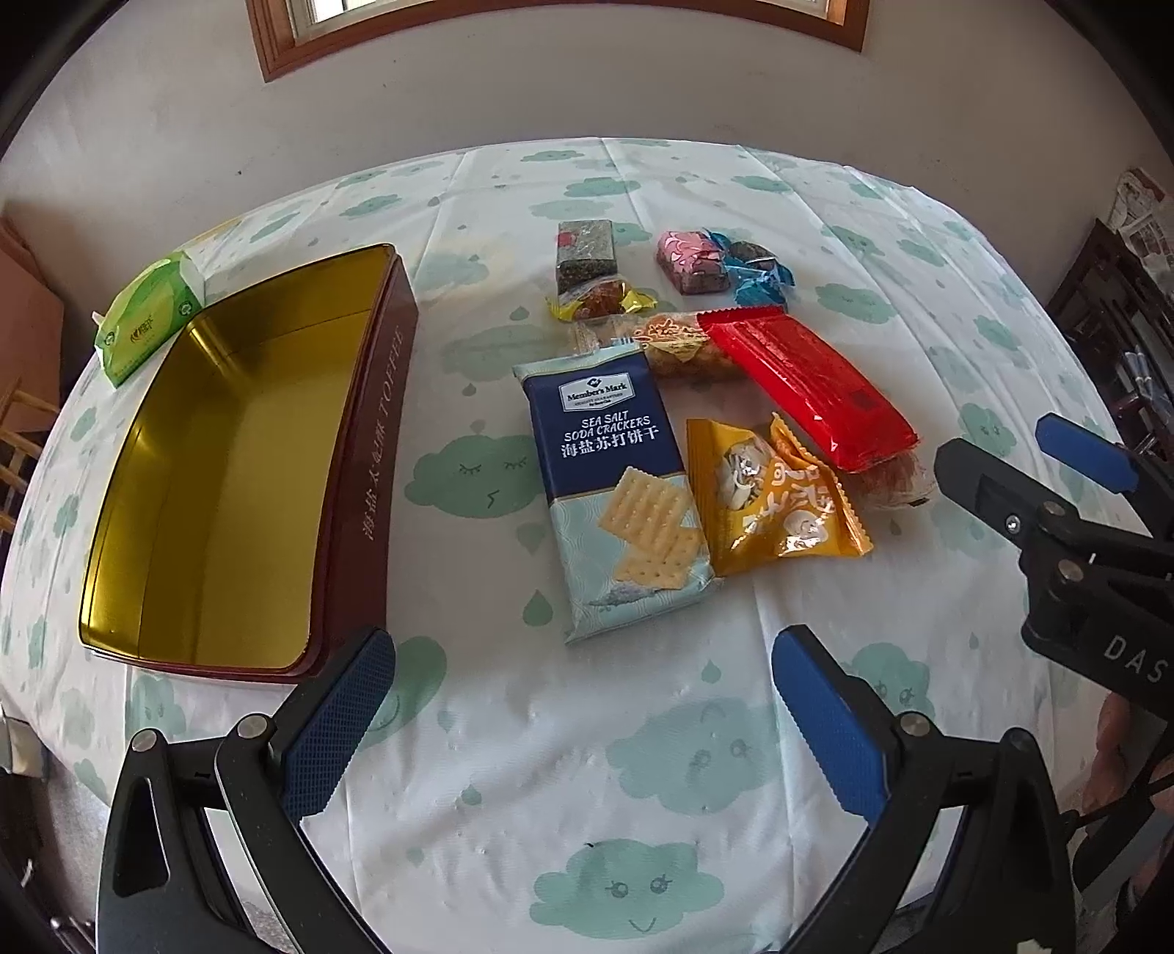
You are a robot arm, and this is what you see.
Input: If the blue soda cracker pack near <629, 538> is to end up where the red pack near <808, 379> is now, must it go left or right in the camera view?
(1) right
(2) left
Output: 1
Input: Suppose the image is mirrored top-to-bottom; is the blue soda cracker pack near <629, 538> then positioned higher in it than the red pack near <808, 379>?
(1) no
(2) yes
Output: 2
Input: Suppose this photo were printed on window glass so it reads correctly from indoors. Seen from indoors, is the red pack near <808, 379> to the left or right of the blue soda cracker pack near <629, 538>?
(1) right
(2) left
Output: 1
